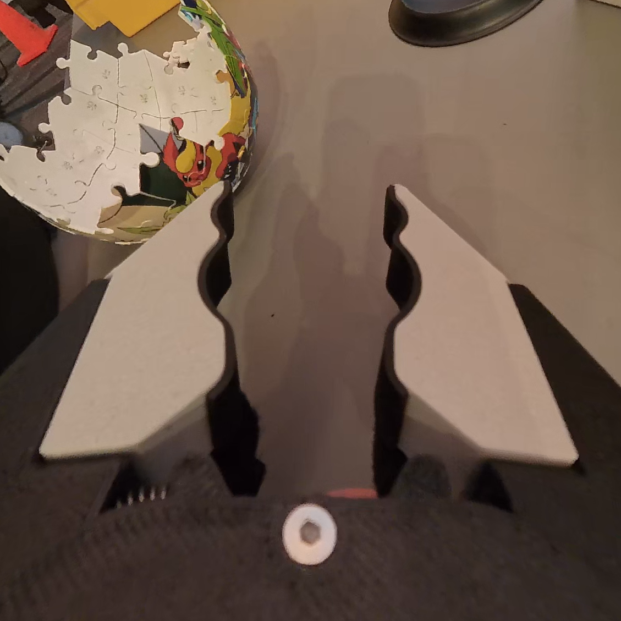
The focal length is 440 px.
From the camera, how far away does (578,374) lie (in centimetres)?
7.7

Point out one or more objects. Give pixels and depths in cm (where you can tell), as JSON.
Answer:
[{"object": "half-built puzzle ball", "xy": [135, 136]}, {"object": "grey table", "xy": [581, 187], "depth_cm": 15.5}]

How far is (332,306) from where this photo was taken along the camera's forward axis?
188mm

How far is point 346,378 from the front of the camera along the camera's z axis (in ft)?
0.574

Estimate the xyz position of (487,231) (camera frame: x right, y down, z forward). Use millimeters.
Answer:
(68, -32, 166)

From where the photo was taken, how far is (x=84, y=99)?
9.59 inches

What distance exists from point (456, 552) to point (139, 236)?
0.599ft

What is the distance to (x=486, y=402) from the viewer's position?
73 mm

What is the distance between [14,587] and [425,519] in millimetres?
44

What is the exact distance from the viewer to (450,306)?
0.289ft

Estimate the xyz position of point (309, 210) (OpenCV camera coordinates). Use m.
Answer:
(0.000, -0.052, 0.213)

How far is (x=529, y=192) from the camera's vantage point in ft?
0.535

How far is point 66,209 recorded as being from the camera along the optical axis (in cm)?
22.4
